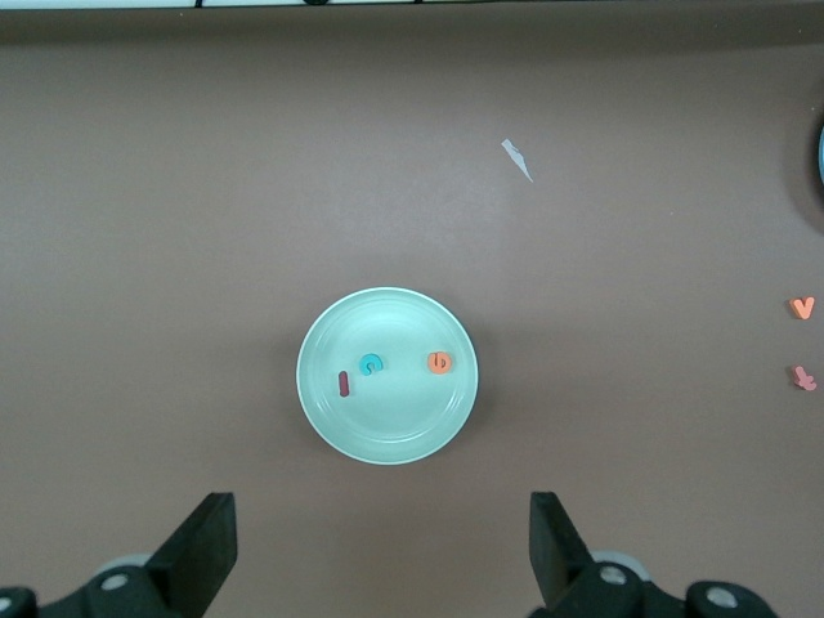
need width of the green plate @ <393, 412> ~7.8 inches
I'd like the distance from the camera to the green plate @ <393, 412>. ~22.5 inches
